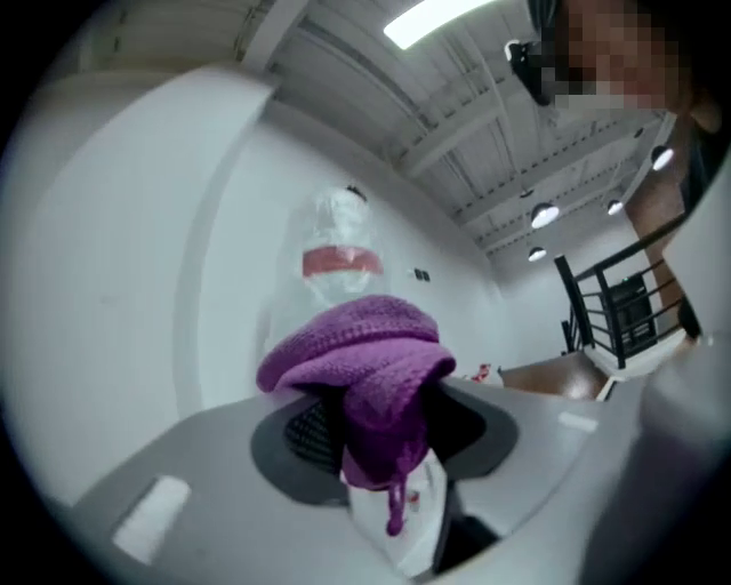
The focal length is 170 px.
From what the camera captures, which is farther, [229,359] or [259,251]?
[259,251]

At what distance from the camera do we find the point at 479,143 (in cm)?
166.5

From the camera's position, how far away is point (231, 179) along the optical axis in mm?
559

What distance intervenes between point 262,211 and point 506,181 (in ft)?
12.259

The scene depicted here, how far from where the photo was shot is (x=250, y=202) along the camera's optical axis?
605 millimetres

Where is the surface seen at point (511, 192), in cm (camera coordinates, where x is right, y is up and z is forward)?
(249.5, 175.9, 233.9)

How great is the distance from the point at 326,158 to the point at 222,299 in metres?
1.203

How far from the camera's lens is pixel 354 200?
37.9 centimetres

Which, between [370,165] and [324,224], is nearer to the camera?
[324,224]

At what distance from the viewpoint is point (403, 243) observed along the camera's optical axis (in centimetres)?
137.0

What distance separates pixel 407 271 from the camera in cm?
124.8

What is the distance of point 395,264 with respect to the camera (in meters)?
1.175

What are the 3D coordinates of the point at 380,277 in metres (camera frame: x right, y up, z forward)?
(0.018, 0.027, 0.354)

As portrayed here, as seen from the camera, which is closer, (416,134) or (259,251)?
(259,251)

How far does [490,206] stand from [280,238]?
356.7 centimetres

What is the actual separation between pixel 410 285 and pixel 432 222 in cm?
132.9

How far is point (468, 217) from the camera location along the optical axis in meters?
3.022

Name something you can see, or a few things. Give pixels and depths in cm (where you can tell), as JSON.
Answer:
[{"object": "black railing", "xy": [623, 315]}, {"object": "cloth", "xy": [367, 367]}, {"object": "bottle", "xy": [339, 257], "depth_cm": 31.4}]
